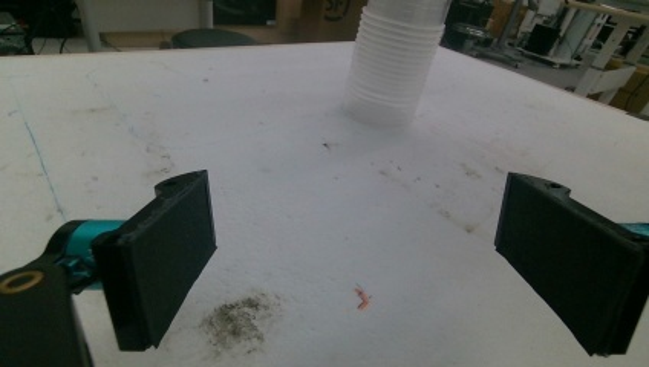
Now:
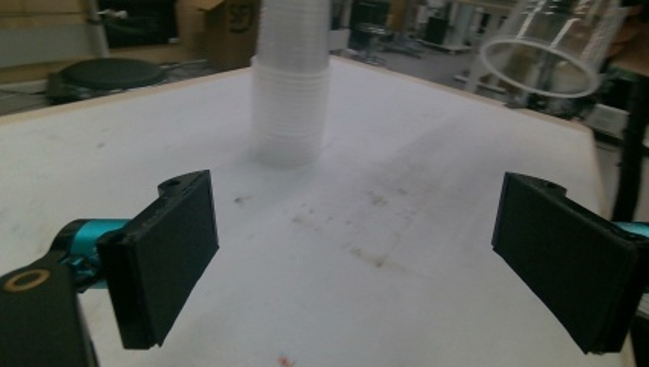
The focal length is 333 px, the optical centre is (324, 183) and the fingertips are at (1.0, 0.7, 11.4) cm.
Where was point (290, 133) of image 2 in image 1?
[387, 90]
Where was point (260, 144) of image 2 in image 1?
[353, 100]
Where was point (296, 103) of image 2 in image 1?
[400, 56]
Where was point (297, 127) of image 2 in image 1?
[396, 84]
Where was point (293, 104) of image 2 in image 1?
[396, 58]
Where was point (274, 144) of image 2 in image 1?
[369, 100]
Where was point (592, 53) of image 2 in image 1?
out of view
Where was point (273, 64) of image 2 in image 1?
[382, 12]
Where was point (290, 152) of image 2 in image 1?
[383, 110]
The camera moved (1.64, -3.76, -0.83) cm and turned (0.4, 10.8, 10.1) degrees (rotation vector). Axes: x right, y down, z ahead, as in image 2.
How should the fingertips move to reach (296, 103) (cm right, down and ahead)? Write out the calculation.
Match in image 1: (400, 56)
Lens distortion: small
Without the rotation = (400, 56) rotated by (-0.4, -10.8, -10.1) degrees = (314, 55)
Parallax in y = 55 - 103 = -48 px
Pixels from centre = 55 - 183 = -128 px
Depth = (focal length × move down - pixels from centre × move ahead) / parallax = (333 × (-3.76) - (-128) × (-0.83)) / (-48) = (-1252.08 - 106.24) / (-48) = -1358.32 / (-48) = 28.3 cm
Right of the camera = (x - centre x) × depth / focal length = (296 - 324) × 28.3 / 333 = -2.4 cm
Down from the camera = (y - centre y) × depth / focal length = (103 - 183) × 28.3 / 333 = -6.8 cm
Offset = (right, down, depth) - fingertips = (-2.4, -6.8, 28.3) - (1.0, 0.7, 11.4) = (-3.4, -7.5, 16.9) cm
Between the fingers? no
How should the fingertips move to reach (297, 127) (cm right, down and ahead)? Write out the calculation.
Match in image 1: (396, 84)
Lens distortion: small
Without the rotation = (396, 84) rotated by (-0.4, -10.8, -10.1) degrees = (315, 83)
Parallax in y = 83 - 127 = -44 px
Pixels from centre = 83 - 183 = -100 px
Depth = (focal length × move down - pixels from centre × move ahead) / parallax = (333 × (-3.76) - (-100) × (-0.83)) / (-44) = (-1252.08 - 83) / (-44) = -1335.08 / (-44) = 30.3 cm
Right of the camera = (x - centre x) × depth / focal length = (297 - 324) × 30.3 / 333 = -2.5 cm
Down from the camera = (y - centre y) × depth / focal length = (127 - 183) × 30.3 / 333 = -5.1 cm
Offset = (right, down, depth) - fingertips = (-2.5, -5.1, 30.3) - (1.0, 0.7, 11.4) = (-3.5, -5.8, 18.9) cm
Between the fingers? no
